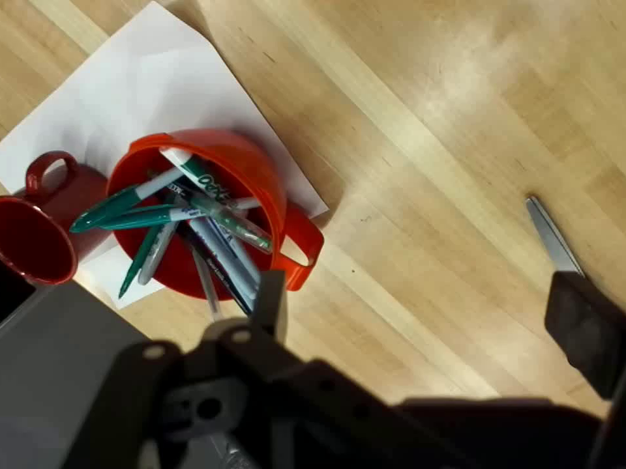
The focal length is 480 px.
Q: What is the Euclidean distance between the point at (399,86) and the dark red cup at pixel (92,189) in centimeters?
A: Approx. 28.8 centimeters
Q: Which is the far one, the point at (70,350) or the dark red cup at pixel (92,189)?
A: The point at (70,350)
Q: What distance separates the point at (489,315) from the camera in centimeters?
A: Approx. 43.0 centimeters
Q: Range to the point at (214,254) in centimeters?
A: Approx. 38.2 centimeters
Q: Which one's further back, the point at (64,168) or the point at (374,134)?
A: The point at (64,168)
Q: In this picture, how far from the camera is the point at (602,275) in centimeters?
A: Approx. 37.8 centimeters
